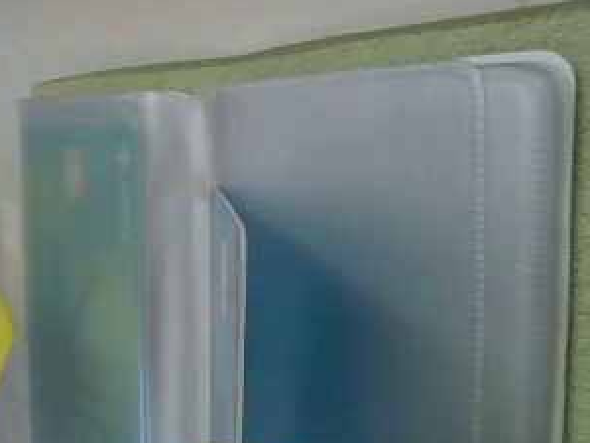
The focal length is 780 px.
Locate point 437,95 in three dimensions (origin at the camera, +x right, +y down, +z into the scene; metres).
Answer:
(0.018, -0.016, 0.101)

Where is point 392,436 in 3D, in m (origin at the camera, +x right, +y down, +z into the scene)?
(0.013, 0.029, 0.107)

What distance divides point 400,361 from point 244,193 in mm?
40

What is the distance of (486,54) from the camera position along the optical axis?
0.316 ft

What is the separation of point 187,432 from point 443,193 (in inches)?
2.87

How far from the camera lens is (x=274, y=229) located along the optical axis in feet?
0.403

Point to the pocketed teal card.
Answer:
(85, 312)

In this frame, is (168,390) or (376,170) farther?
(168,390)

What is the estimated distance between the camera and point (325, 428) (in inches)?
4.59

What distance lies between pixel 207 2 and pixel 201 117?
2.3 centimetres

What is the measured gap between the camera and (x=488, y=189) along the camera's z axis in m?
0.095

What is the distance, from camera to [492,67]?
3.71 inches

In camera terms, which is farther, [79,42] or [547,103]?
[79,42]

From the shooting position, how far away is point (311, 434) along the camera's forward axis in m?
0.119

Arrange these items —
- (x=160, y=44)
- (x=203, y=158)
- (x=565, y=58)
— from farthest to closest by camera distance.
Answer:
(x=160, y=44) > (x=203, y=158) > (x=565, y=58)

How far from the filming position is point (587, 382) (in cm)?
8.7

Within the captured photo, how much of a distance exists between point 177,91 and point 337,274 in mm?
57

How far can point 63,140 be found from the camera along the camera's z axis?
6.93 inches
